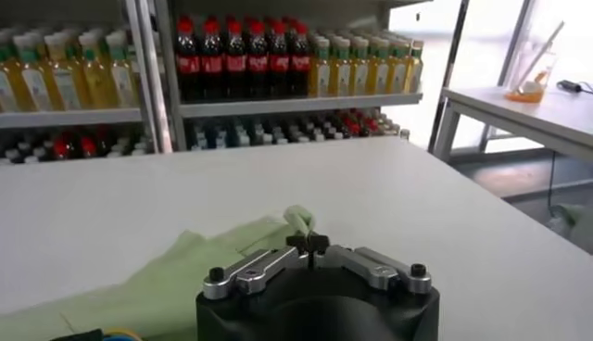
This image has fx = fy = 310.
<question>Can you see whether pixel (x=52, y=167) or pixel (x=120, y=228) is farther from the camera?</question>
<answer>pixel (x=52, y=167)</answer>
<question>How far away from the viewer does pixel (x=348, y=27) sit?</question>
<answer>1.34 meters</answer>
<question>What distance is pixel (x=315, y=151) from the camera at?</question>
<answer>0.51 meters</answer>
